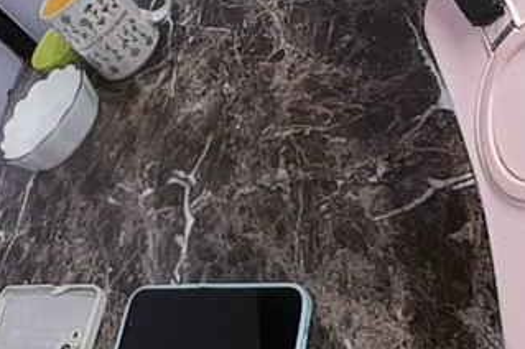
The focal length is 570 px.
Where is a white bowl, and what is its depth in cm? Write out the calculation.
Position in the image: (45, 127)
Endpoints: (11, 161), (90, 82)
Apparent size = √((90 - 11)² + (161 - 82)²) = 112 px
True size ≈ 12.6 cm
Depth = focal length · true size / apparent size = 570 · 12.6 / 112 = 64.1 cm
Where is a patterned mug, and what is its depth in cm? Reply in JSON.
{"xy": [89, 10], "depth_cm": 56.7}
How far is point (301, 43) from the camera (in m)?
0.492
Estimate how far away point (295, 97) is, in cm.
45.9
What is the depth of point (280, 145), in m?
0.438
